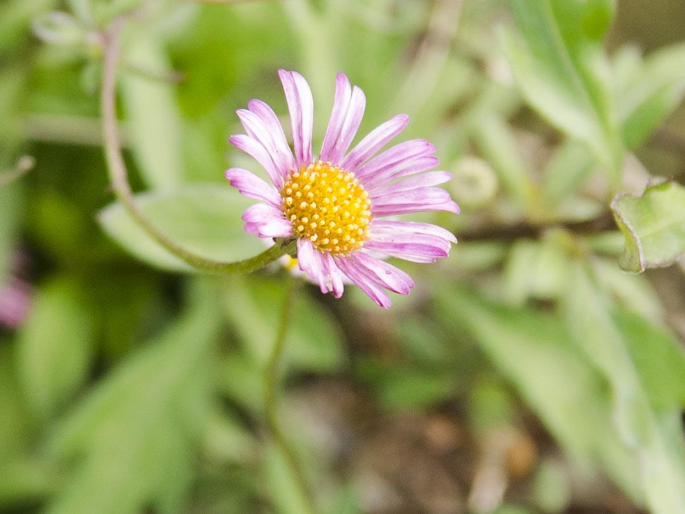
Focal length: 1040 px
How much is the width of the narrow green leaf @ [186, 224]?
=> In reality, the narrow green leaf @ [186, 224] is 0.8 cm wide.
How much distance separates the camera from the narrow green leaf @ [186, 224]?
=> The camera is separated from the narrow green leaf @ [186, 224] by 9.8 cm.
